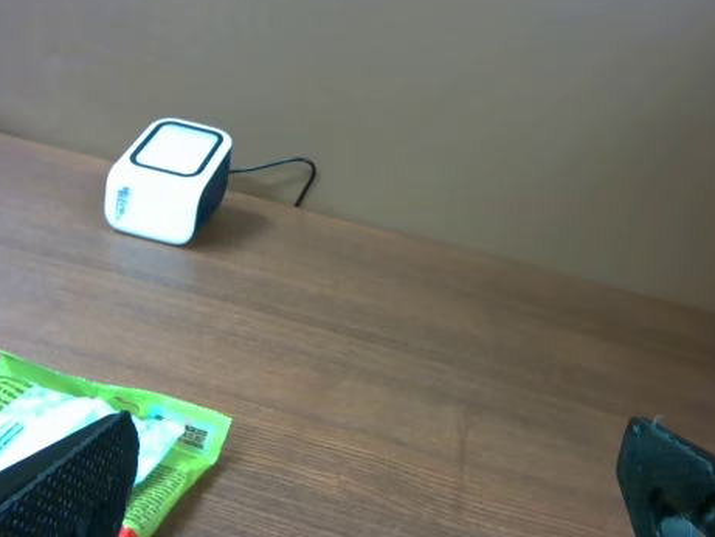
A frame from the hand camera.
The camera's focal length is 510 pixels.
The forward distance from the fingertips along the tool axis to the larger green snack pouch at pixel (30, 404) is 12.0cm.
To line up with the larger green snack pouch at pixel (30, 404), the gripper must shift left.
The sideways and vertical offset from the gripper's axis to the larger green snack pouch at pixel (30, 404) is 17.3cm left and 9.8cm down.
